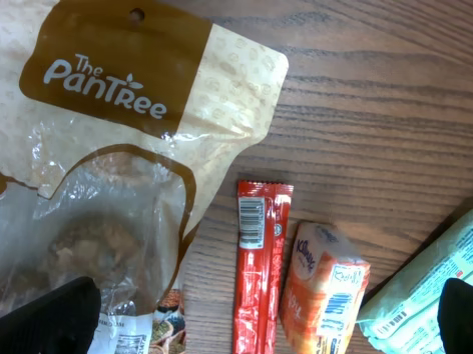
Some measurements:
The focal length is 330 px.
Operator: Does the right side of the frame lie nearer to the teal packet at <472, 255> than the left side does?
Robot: Yes.
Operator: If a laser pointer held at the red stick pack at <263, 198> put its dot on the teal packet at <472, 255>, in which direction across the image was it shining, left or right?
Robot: Right.
